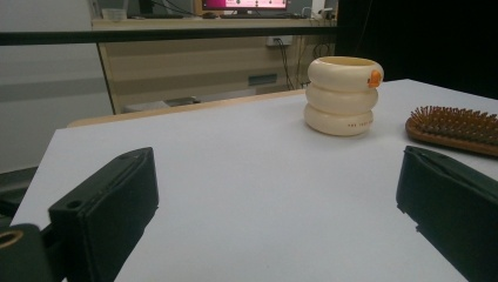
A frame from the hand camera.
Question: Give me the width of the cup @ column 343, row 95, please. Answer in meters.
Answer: 0.100 m

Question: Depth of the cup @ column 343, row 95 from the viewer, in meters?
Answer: 0.341 m

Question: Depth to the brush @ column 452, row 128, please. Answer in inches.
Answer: 13.5 in

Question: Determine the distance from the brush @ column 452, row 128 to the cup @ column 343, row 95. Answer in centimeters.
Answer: 15.7 cm

